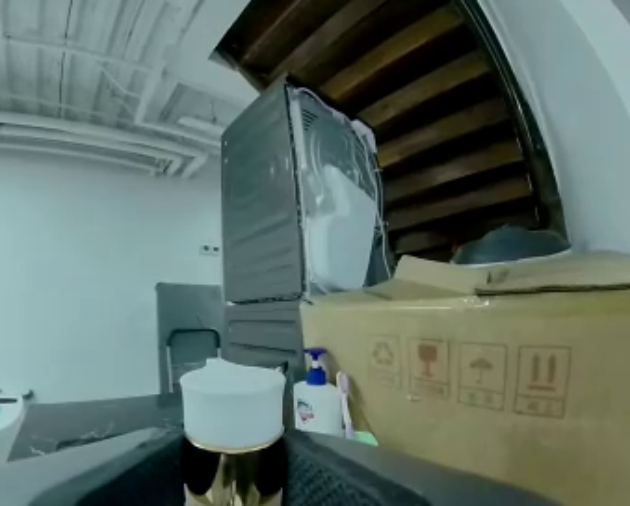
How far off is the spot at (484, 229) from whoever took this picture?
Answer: about 7.4 ft
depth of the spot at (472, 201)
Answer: about 6.8 ft
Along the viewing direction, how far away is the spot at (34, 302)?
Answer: about 4.6 ft
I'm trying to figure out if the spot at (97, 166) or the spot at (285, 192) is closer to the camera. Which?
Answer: the spot at (285, 192)
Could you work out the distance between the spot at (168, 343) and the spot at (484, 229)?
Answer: about 8.9 ft
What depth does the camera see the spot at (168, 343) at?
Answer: about 6.6 ft
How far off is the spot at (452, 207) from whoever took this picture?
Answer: about 7.1 ft
